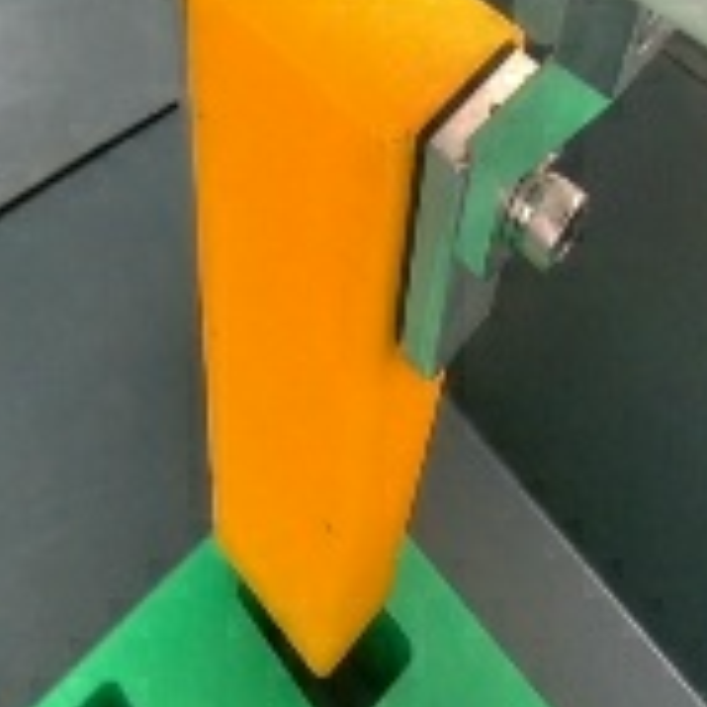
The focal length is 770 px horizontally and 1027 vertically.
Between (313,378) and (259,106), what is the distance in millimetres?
43

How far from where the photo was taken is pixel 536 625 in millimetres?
312

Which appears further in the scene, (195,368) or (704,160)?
(195,368)

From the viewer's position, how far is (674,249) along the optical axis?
10.79 inches

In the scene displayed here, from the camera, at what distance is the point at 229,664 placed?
0.24 metres

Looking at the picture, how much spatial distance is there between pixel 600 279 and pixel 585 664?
0.368 feet

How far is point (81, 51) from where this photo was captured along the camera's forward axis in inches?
16.27

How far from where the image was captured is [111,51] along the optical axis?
42.1 centimetres

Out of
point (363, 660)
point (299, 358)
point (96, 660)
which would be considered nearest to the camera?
point (299, 358)

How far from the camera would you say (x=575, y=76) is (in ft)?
0.34

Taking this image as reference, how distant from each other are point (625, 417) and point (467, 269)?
0.20m

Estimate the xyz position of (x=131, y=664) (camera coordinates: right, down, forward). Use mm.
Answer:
(-71, 75, 241)

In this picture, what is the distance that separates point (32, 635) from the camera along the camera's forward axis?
0.29 meters

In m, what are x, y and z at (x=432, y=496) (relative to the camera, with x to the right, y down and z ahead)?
(0.033, 0.046, 0.335)

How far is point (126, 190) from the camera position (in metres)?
0.41

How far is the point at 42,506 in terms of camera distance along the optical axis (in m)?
0.32

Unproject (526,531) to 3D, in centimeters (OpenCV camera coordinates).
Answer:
(7.2, 5.6, 33.1)

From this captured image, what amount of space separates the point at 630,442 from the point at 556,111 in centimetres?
21.6

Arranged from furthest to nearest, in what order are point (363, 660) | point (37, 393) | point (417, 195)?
point (37, 393) > point (363, 660) > point (417, 195)

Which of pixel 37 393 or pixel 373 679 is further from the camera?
pixel 37 393

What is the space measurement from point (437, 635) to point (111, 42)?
12.07 inches

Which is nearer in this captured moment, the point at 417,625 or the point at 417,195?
the point at 417,195
